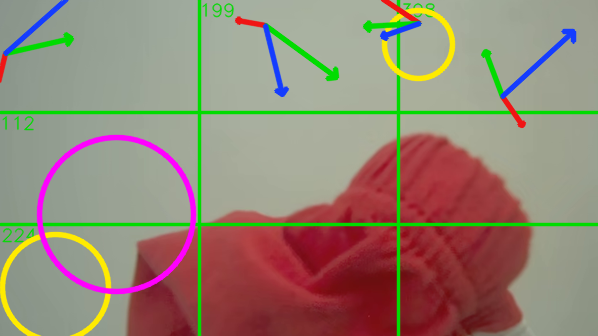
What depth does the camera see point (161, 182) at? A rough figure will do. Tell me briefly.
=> Its depth is about 0.42 meters.
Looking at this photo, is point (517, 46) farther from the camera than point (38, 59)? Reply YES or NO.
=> YES
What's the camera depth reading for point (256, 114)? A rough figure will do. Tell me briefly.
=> Depth: 0.46 meters.
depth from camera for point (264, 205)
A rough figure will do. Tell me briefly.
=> About 0.45 meters.
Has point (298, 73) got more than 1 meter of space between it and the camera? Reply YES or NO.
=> NO
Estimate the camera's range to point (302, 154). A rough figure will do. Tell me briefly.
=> That's 0.46 meters.
